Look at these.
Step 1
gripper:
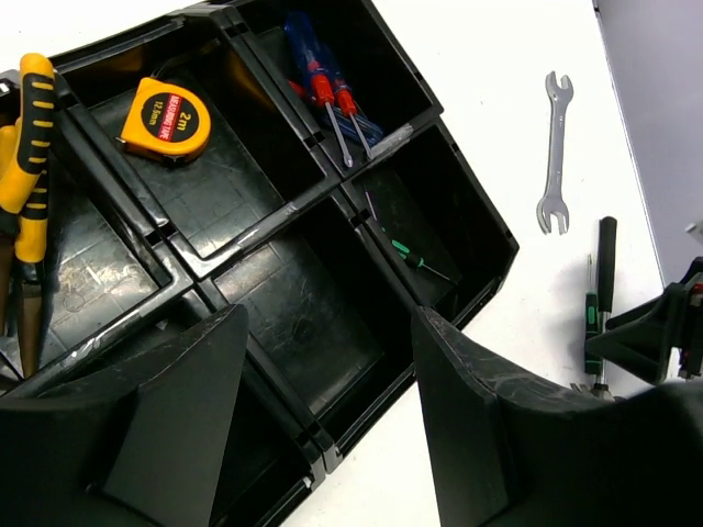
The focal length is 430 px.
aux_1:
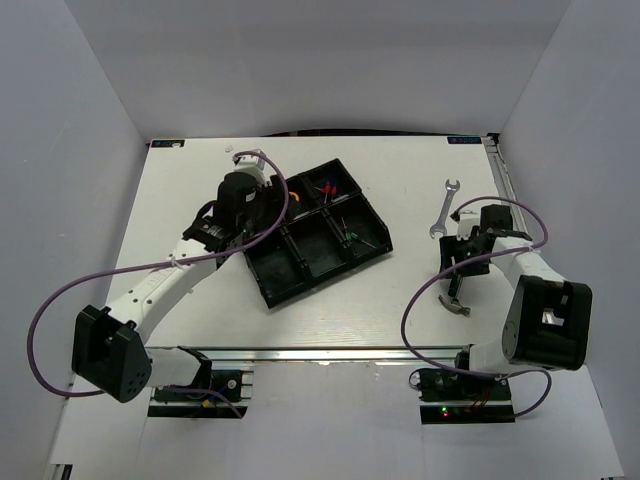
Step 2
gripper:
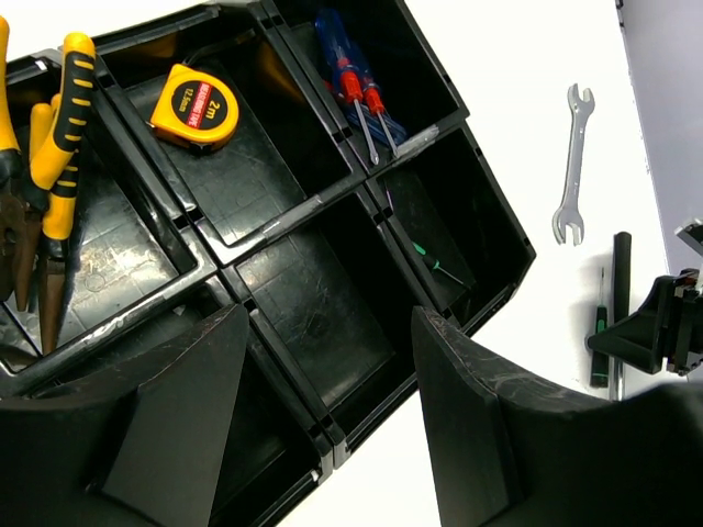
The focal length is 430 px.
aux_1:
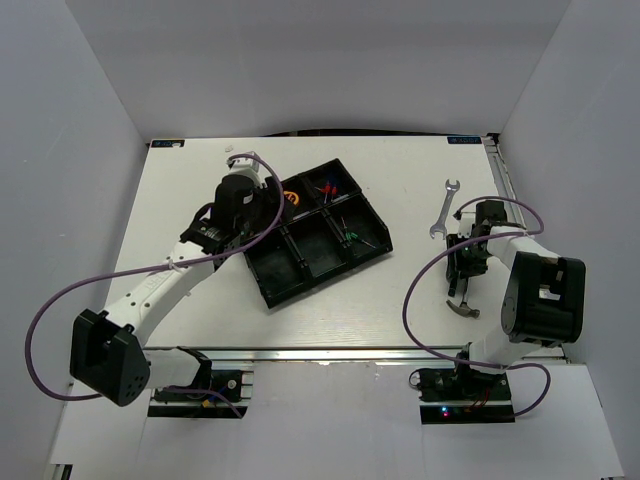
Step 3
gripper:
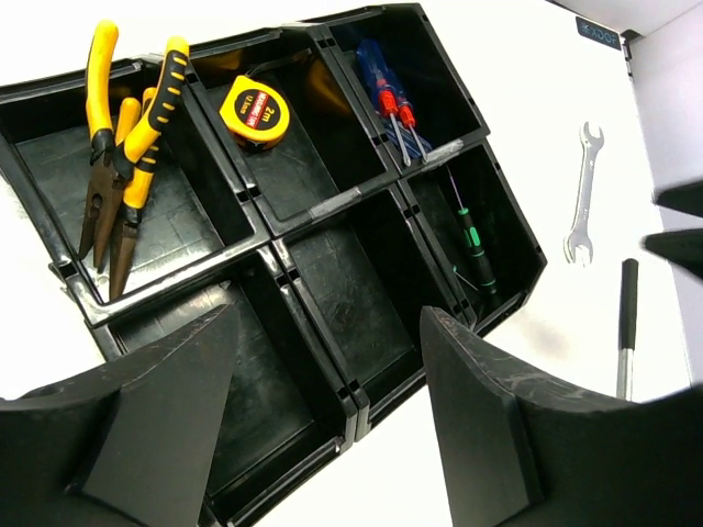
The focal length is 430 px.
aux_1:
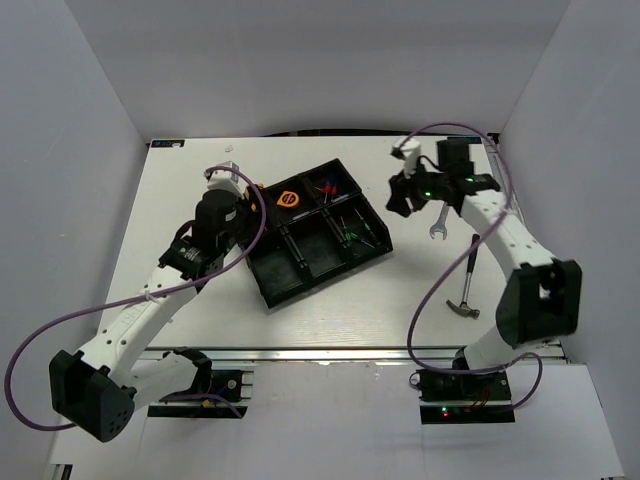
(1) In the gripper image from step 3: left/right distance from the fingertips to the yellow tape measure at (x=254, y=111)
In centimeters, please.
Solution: 7.2 centimeters left
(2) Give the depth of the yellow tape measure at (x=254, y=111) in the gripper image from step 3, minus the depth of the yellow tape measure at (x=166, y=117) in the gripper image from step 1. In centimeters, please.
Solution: 5.5 centimeters
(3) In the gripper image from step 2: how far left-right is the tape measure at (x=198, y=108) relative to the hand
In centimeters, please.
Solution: 10.3 centimeters left
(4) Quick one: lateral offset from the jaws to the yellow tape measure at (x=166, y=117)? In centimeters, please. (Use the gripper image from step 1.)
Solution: 12.5 centimeters left
